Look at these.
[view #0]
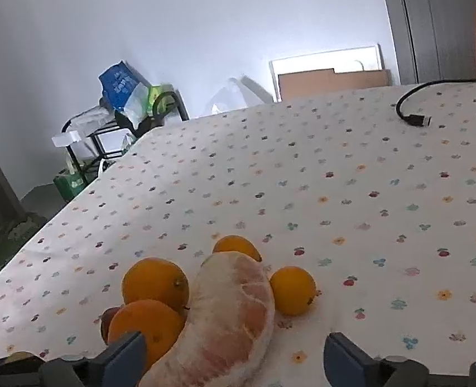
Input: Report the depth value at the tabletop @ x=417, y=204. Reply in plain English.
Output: I'd say 25.8 cm.
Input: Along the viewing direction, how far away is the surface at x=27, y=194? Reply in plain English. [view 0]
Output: Depth: 257.8 cm.
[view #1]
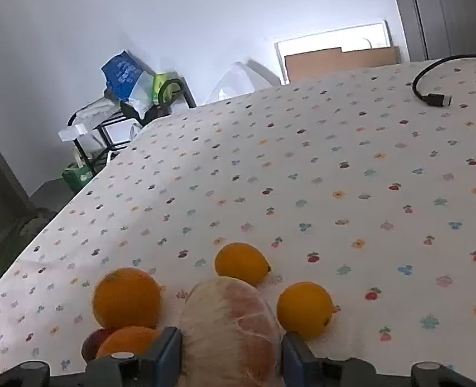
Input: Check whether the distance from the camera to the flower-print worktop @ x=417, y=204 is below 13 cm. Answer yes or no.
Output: No
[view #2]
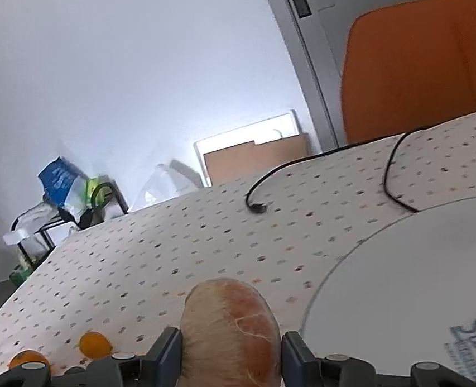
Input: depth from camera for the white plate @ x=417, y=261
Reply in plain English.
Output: It's roughly 24.6 cm from the lens.
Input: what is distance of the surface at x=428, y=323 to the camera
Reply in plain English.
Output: 21.5 cm or so.
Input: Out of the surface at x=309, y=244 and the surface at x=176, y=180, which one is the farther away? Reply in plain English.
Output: It's the surface at x=176, y=180.
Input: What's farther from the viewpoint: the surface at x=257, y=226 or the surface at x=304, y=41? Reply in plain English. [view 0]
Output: The surface at x=304, y=41 is deeper.
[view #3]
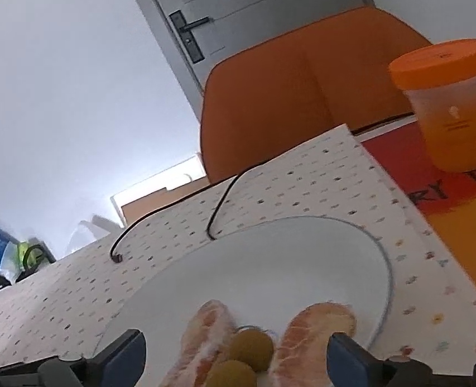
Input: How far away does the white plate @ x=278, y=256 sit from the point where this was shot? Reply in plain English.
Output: Around 31.1 cm.
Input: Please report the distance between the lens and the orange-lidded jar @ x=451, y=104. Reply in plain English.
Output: It's roughly 31.9 cm from the lens.
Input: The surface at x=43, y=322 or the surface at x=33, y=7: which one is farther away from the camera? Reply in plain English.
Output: The surface at x=33, y=7 is the more distant one.
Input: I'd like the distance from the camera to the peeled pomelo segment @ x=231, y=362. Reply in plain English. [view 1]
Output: The camera is 11.6 cm from the peeled pomelo segment @ x=231, y=362.
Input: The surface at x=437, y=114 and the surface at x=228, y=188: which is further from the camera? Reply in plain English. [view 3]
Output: The surface at x=228, y=188 is the farther one.
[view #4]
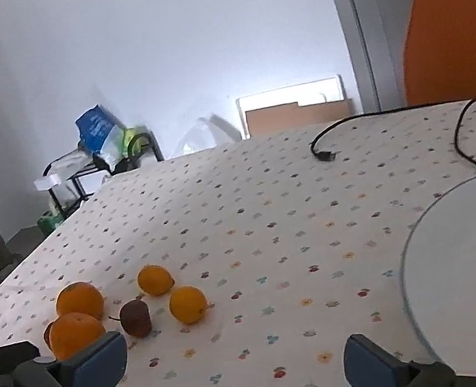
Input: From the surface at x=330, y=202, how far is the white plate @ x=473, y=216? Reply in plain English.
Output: Straight line: 14.1 cm.
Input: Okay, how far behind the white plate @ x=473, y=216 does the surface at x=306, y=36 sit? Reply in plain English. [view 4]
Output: The surface at x=306, y=36 sits 137.4 cm further back.
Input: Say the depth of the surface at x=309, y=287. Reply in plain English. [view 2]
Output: 29.9 cm, roughly.
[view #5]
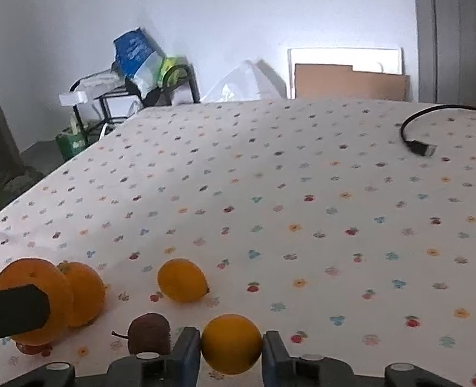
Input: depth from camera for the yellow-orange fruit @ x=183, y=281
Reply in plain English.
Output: That's 22.0 cm.
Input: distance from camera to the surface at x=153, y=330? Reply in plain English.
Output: Around 18.4 cm.
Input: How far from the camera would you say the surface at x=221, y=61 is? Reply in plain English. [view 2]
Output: Somewhere near 168.1 cm.
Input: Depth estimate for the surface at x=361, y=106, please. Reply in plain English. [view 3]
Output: Somewhere near 72.4 cm.
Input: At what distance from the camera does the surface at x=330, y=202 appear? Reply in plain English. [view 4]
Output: It's 35.4 cm away.
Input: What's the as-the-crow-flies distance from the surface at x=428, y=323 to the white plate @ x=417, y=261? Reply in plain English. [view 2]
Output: 4.5 cm or so.
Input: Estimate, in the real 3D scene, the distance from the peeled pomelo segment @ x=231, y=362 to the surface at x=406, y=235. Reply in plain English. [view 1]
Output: My estimate is 13.4 cm.
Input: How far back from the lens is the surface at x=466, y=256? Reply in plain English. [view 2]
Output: Somewhere near 23.7 cm.
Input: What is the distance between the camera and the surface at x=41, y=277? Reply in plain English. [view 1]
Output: The depth is 31.6 cm.
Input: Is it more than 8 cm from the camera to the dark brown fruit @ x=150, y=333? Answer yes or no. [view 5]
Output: Yes
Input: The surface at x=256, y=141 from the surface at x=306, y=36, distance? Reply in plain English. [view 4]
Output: The distance is about 121.7 cm.
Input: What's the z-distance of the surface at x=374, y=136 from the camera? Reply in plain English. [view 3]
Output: It's about 52.6 cm away.
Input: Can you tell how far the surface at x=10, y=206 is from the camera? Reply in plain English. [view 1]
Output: Maybe 247.6 cm.
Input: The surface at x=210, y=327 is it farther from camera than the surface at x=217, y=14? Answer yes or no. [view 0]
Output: No
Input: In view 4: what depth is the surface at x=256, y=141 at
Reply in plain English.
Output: The surface at x=256, y=141 sits about 56.1 cm away.
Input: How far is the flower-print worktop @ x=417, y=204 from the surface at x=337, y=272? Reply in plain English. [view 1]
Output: The distance is about 6.6 cm.
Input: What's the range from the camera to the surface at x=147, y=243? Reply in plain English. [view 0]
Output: That's 32.0 cm.
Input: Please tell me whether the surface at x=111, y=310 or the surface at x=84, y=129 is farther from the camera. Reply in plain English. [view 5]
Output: The surface at x=84, y=129 is more distant.
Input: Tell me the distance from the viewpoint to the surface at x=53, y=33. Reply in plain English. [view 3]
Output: Maybe 162.3 cm.
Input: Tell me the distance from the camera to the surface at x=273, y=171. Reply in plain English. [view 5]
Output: I'd estimate 33.4 cm.
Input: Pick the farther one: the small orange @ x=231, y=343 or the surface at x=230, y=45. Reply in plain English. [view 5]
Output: The surface at x=230, y=45 is more distant.
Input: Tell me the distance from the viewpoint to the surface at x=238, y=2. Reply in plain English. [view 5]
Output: 162.8 cm from the camera.
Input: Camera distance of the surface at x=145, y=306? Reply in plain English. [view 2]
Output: 36.2 cm.
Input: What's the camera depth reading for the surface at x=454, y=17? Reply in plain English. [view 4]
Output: The camera is 57.8 cm from the surface at x=454, y=17.
